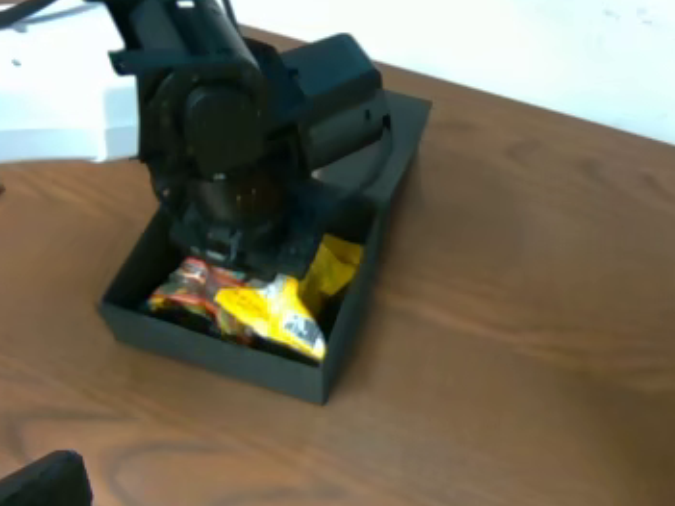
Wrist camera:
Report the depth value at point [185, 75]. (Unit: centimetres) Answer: 28.6 cm
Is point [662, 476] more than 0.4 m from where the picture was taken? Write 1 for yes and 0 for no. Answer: 1
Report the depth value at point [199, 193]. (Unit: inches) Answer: 14.7 in
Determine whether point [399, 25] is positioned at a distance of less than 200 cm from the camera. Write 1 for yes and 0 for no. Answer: 1
